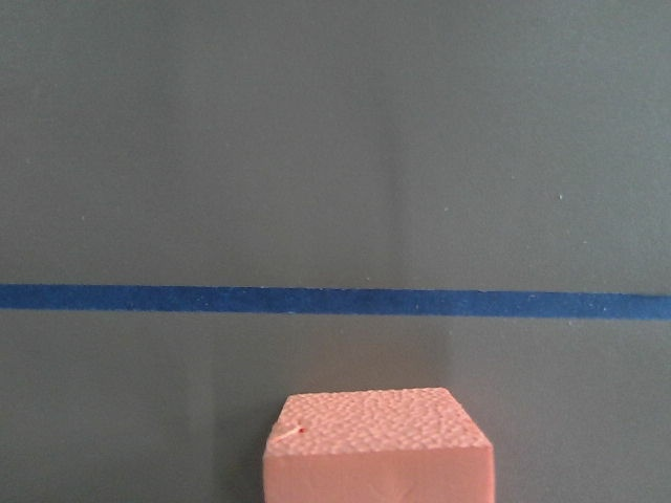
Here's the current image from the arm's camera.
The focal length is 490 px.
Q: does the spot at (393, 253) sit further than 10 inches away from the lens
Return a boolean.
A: false
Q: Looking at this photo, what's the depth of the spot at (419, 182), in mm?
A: 184 millimeters
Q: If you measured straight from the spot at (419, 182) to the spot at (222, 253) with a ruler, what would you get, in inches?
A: 3.1 inches
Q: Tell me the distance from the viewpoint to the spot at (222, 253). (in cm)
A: 18.5 centimeters
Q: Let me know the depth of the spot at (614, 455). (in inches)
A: 7.0 inches
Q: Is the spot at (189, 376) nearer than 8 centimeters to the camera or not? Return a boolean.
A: false
